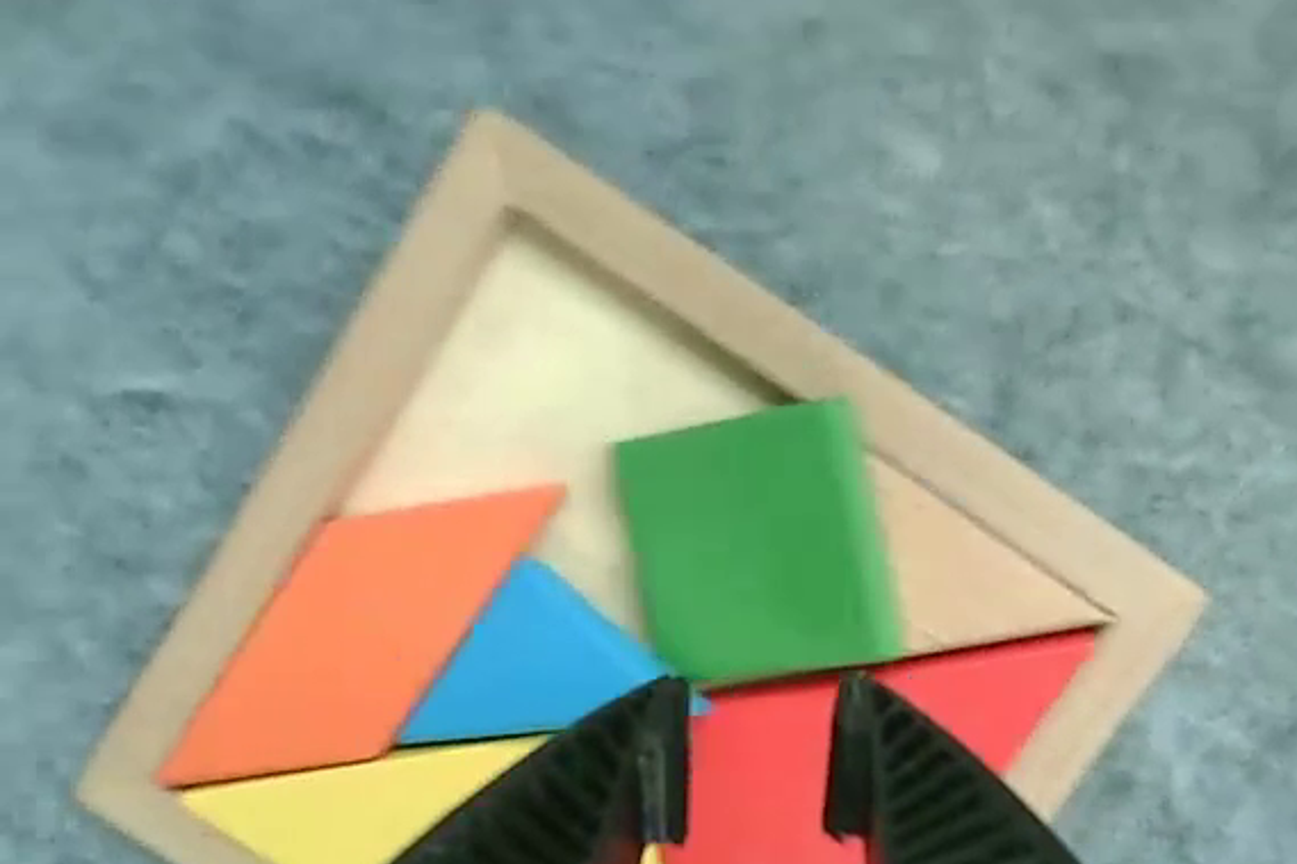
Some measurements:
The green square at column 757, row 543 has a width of 3 centimeters.
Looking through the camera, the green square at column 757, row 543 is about 14 centimeters away.
